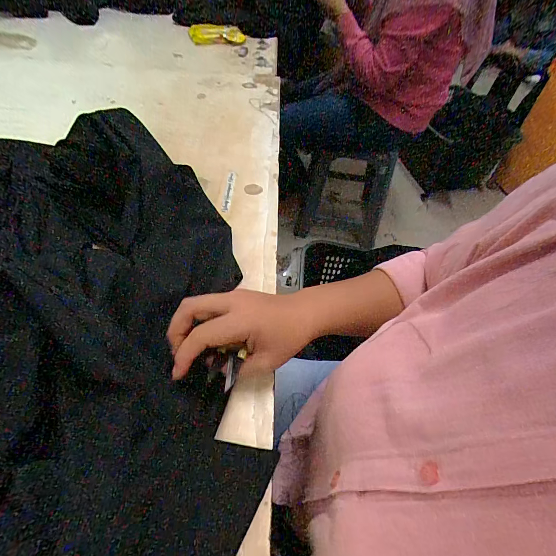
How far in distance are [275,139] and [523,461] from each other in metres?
0.53

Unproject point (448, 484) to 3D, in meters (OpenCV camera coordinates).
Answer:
(0.089, 0.107, 0.175)

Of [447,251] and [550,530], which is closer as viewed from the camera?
[550,530]

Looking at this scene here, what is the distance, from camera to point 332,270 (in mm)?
1041

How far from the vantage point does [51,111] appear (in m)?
0.78

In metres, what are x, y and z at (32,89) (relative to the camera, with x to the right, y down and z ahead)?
(-0.531, -0.409, 0.731)

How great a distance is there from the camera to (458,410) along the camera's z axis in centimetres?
19.1

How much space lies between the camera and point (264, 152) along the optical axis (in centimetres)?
54.5

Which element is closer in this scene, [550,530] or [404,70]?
[550,530]

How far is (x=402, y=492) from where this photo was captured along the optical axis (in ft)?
0.64

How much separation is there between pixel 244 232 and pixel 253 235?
0.01 m

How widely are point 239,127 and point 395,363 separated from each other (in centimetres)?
47.5

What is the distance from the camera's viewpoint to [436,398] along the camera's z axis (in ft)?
0.67

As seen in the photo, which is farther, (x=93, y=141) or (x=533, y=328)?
(x=93, y=141)

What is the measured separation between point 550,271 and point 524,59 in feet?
5.84

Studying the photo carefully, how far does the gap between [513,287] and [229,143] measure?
0.45 meters

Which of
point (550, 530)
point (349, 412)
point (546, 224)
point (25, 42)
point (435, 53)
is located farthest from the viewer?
point (435, 53)

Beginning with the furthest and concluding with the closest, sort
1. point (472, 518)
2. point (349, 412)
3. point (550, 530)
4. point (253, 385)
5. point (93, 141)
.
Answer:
point (93, 141)
point (253, 385)
point (349, 412)
point (472, 518)
point (550, 530)

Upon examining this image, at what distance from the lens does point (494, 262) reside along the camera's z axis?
8.72 inches

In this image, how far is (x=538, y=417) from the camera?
0.518 feet

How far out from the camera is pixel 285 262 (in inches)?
49.96

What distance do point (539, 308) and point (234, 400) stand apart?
9.33 inches

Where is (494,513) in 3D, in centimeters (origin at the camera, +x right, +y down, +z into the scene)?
(9.9, 10.8, 15.4)
